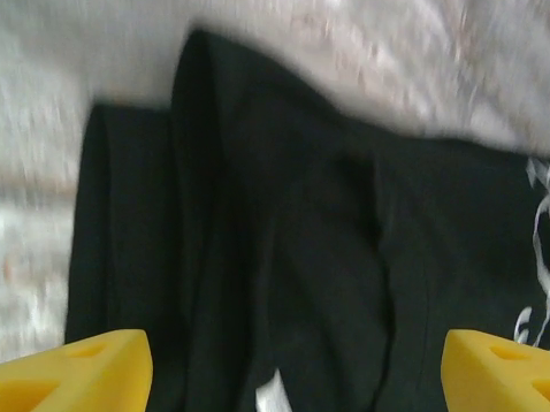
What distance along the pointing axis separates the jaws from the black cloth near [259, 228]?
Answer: The approach-axis offset between the TCP and the black cloth near [259, 228] is 0.081 m.
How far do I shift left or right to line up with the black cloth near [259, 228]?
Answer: Compared with the fingertips, the black cloth near [259, 228] sits off to the side by 0.014 m to the left.
